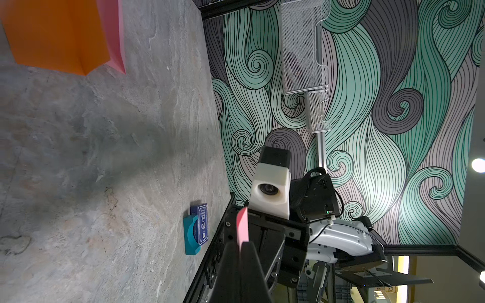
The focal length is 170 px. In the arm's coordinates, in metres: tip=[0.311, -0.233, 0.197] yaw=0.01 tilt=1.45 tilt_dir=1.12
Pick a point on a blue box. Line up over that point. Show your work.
Blue box: at (197, 209)
Where the gripper would land: (11, 261)
Offset right in the picture ≈ 0.268 m
Offset up in the picture ≈ 0.125 m
Picture right, in the arm's axes = (cos(yaw), sin(yaw)) = (cos(0.01), sin(0.01)) = (1.000, 0.010)
Picture up, in the arm's axes = (-sin(yaw), cos(yaw)) = (-0.010, 1.000)
Move = offset right × picture right + offset up × picture up = 0.268 × (1.000, 0.010) + 0.125 × (-0.010, 1.000) = (0.267, 0.128) m
New position = tip + move = (0.311, -0.233) + (0.267, 0.128) = (0.578, -0.105) m
Length of the move = √(0.267² + 0.128²) = 0.296 m
Lined up before the move (within 0.02 m)? 0.296 ≥ 0.02, so no
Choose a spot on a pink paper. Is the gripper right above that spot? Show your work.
Pink paper: at (241, 219)
Where the gripper would land: (11, 261)
Offset right in the picture ≈ 0.003 m
Offset up in the picture ≈ 0.016 m
Picture right, in the arm's axes = (cos(yaw), sin(yaw)) = (cos(0.01), sin(0.01)) = (1.000, 0.010)
Picture up, in the arm's axes = (-sin(yaw), cos(yaw)) = (-0.010, 1.000)
Move = offset right × picture right + offset up × picture up = 0.003 × (1.000, 0.010) + 0.016 × (-0.010, 1.000) = (0.003, 0.016) m
New position = tip + move = (0.311, -0.233) + (0.003, 0.016) = (0.314, -0.217) m
Length of the move = √(0.003² + 0.016²) = 0.016 m
Lined up (within 0.02 m)? 0.016 < 0.02, so yes
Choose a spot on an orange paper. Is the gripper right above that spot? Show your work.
Orange paper: at (54, 33)
Where the gripper would land: (11, 261)
Offset right in the picture ≈ -0.083 m, after correcting for the viewing angle (in raw pixels, the point is right of the landing spot)
Offset up in the picture ≈ 0.192 m
Picture right, in the arm's axes = (cos(yaw), sin(yaw)) = (cos(0.01), sin(0.01)) = (1.000, 0.010)
Picture up, in the arm's axes = (-sin(yaw), cos(yaw)) = (-0.010, 1.000)
Move = offset right × picture right + offset up × picture up = -0.083 × (1.000, 0.010) + 0.192 × (-0.010, 1.000) = (-0.085, 0.191) m
New position = tip + move = (0.311, -0.233) + (-0.085, 0.191) = (0.226, -0.042) m
Length of the move = √((-0.085)² + 0.191²) = 0.209 m
Lined up (within 0.02 m)? 0.209 ≥ 0.02, so no
